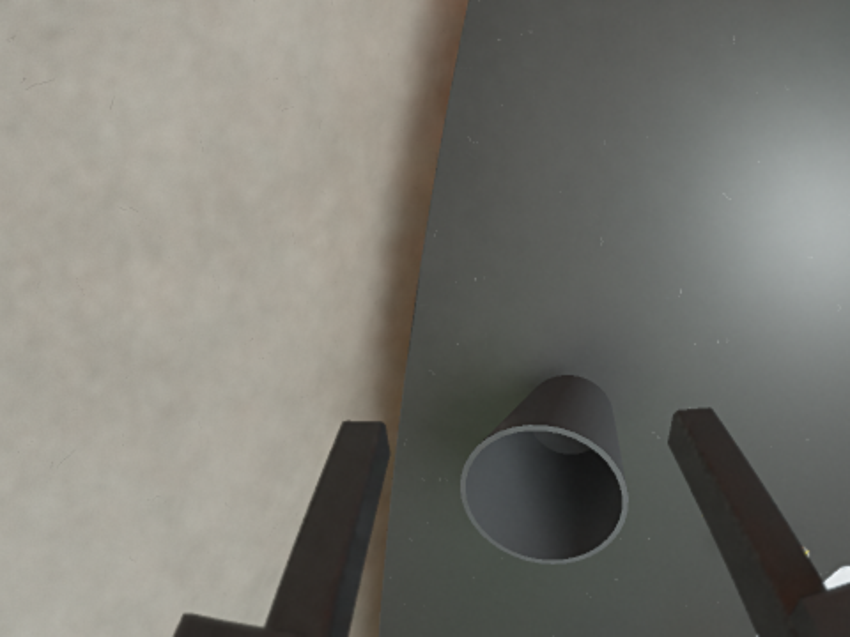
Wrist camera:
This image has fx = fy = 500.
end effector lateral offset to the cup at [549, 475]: Right: 33 mm.
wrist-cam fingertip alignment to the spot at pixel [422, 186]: Left: 73 mm, then up: 7 mm.
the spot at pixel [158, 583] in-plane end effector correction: Left: 211 mm, then down: 163 mm.
